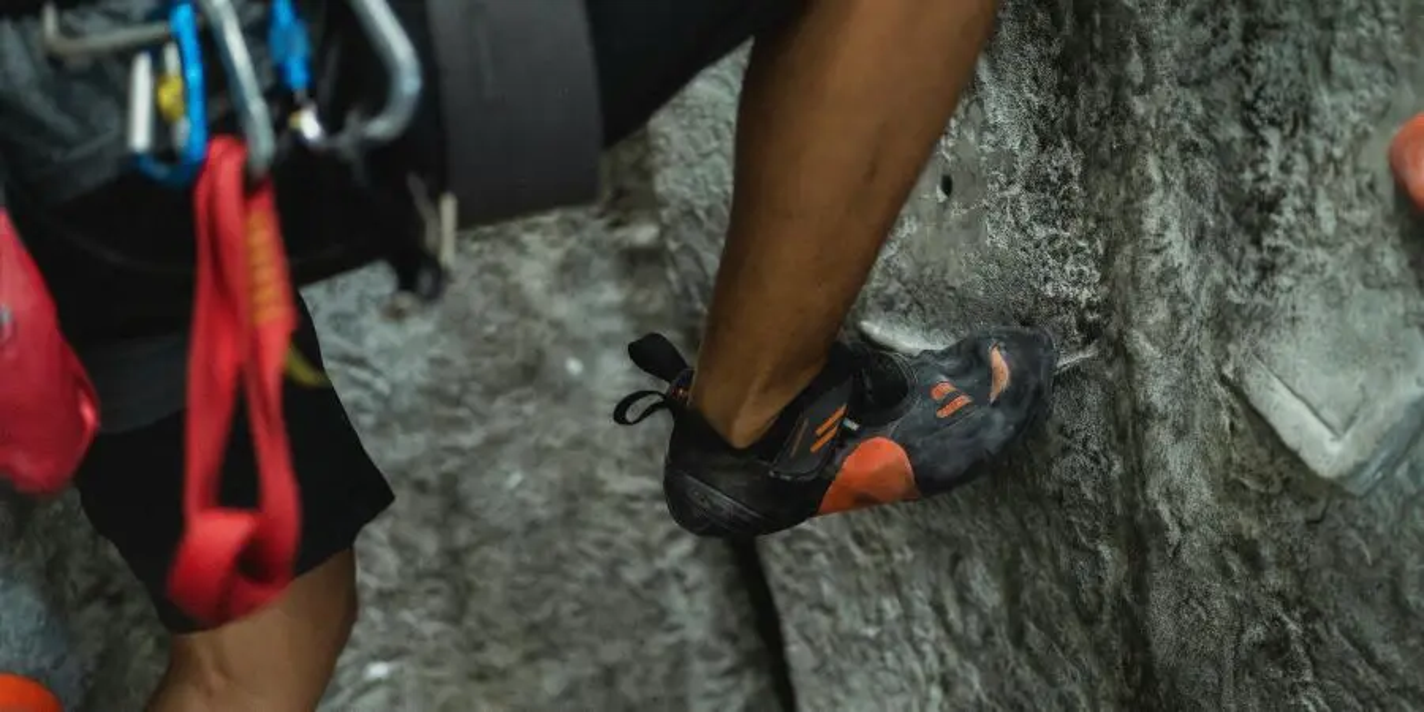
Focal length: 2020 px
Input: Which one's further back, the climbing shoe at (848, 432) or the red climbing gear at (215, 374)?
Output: climbing shoe
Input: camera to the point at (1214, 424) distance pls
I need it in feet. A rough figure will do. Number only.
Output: 4
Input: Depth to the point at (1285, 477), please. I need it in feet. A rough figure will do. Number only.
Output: 4
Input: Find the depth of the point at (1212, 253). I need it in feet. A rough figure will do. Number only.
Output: 4
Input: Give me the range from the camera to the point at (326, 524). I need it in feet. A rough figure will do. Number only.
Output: 4
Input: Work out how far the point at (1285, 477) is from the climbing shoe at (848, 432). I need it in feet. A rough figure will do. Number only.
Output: 1
